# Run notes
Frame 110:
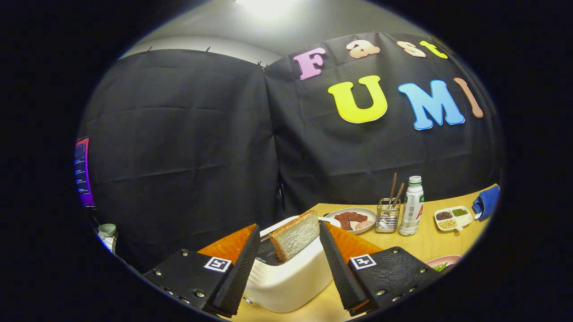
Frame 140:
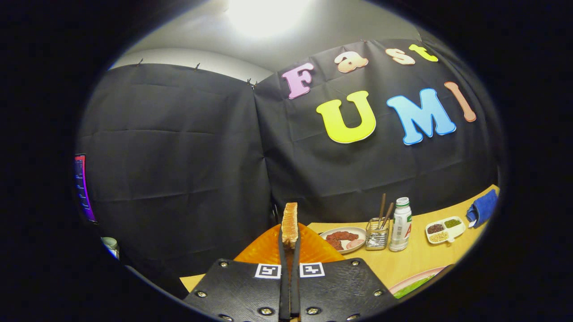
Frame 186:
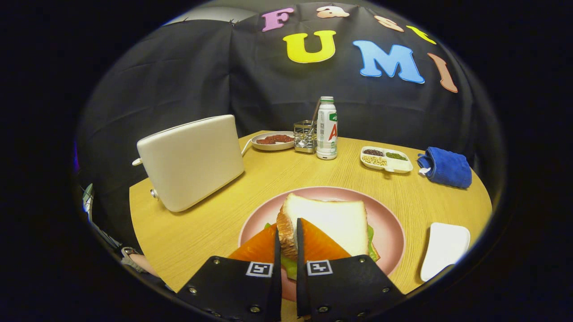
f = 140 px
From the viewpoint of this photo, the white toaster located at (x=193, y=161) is 21 cm away.
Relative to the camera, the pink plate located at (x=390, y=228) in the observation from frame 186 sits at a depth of 14 cm.
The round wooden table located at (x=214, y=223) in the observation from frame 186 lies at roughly 19 cm from the camera.
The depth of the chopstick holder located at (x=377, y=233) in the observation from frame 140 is 32 cm.
